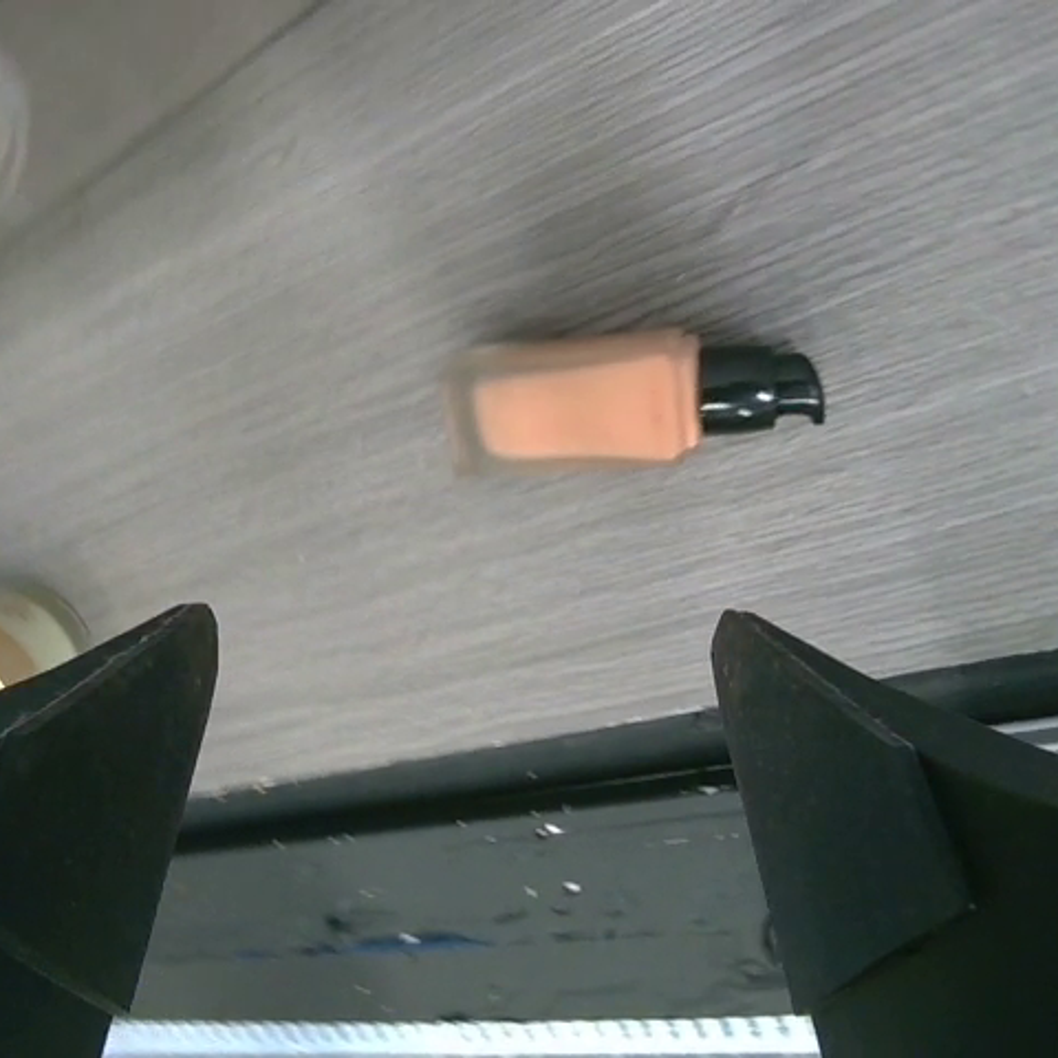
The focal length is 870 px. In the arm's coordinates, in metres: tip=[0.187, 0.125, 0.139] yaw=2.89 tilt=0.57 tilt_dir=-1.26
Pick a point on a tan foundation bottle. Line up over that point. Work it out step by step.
Tan foundation bottle: pixel (618, 397)
Where the gripper would land: (581, 462)
Error right in the picture: about 0.009 m
Error up in the picture: about 0.019 m
Picture right, in the arm's axes = (cos(yaw), sin(yaw)) = (cos(2.89), sin(2.89)) = (-0.969, 0.249)
Picture up, in the arm's axes = (-sin(yaw), cos(yaw)) = (-0.249, -0.969)
Move = error right * picture right + error up * picture up = 0.009 * (-0.969, 0.249) + 0.019 * (-0.249, -0.969) = (-0.013, -0.016) m
Goal = tip + move = (0.187, 0.125) + (-0.013, -0.016) = (0.174, 0.109) m
Length of the move = sqrt((-0.013)^2 + (-0.016)^2) = 0.021 m
Lined up before moving (within 0.02 m)? 0.021 >= 0.02, so no
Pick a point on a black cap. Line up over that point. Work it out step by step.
Black cap: pixel (750, 384)
Where the gripper would land: (581, 462)
Error right in the picture: about 0.041 m
Error up in the picture: about 0.024 m
Picture right, in the arm's axes = (cos(yaw), sin(yaw)) = (cos(2.89), sin(2.89)) = (-0.969, 0.249)
Picture up, in the arm's axes = (-sin(yaw), cos(yaw)) = (-0.249, -0.969)
Move = error right * picture right + error up * picture up = 0.041 * (-0.969, 0.249) + 0.024 * (-0.249, -0.969) = (-0.046, -0.013) m
Goal = tip + move = (0.187, 0.125) + (-0.046, -0.013) = (0.141, 0.112) m
Length of the move = sqrt((-0.046)^2 + (-0.013)^2) = 0.048 m
Lined up before moving (within 0.02 m)? 0.048 >= 0.02, so no
